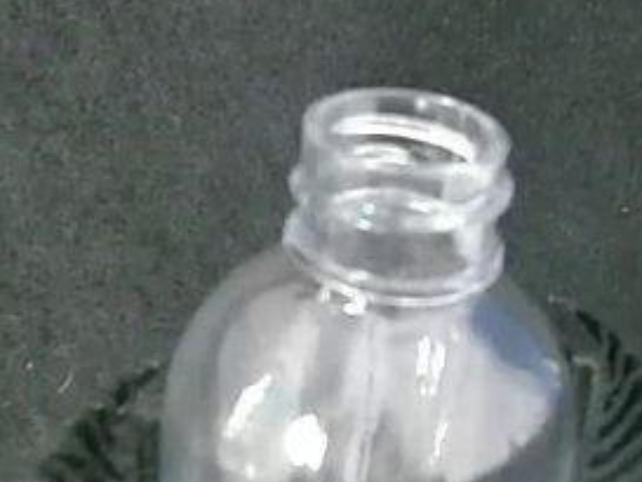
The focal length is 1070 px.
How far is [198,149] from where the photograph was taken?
183mm

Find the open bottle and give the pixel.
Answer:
(365, 473)

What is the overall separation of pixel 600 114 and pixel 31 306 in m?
0.10

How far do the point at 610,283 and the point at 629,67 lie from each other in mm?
39

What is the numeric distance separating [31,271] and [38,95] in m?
0.03

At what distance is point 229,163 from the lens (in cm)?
18.3

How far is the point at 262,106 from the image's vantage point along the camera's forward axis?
0.598 ft

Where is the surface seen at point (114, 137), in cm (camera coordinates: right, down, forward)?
(-3.4, -1.7, 18.2)

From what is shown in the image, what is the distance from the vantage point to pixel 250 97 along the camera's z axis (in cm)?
18.2

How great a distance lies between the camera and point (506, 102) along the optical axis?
18.4cm

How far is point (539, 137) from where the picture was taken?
0.19 metres

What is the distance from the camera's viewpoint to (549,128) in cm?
18.5

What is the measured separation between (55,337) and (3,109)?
39 millimetres

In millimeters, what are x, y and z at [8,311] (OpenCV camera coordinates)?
(-52, 12, 185)

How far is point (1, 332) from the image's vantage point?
0.18 meters
